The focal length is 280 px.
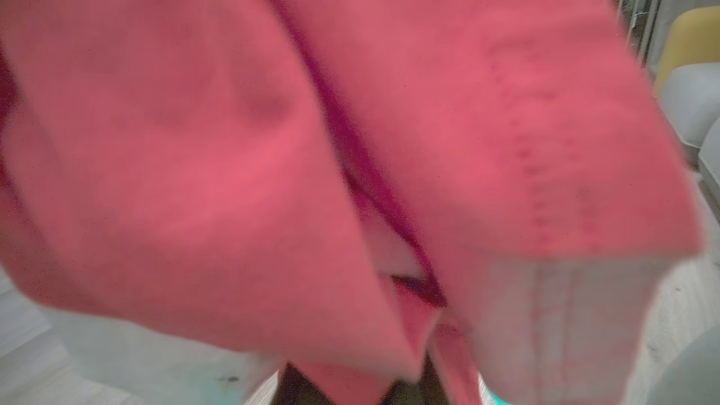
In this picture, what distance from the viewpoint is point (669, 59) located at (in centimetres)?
180.8
